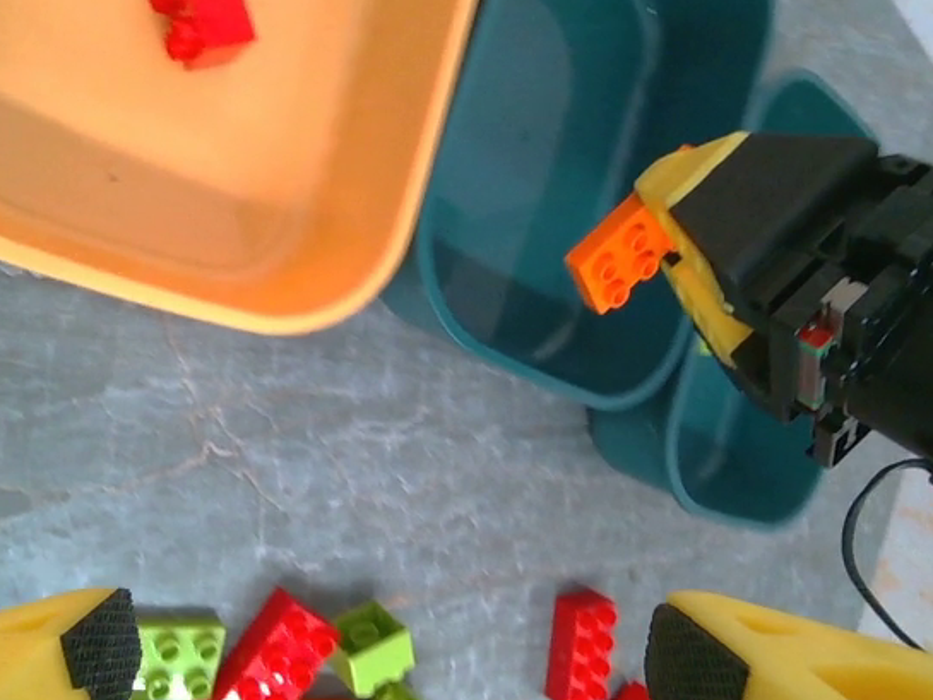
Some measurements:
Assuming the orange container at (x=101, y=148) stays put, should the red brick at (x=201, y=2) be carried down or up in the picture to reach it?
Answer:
Down.
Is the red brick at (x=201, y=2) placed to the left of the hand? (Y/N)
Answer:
Y.
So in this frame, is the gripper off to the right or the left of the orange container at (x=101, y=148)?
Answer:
Right.
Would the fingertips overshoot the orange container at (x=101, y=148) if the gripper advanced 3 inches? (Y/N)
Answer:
N.
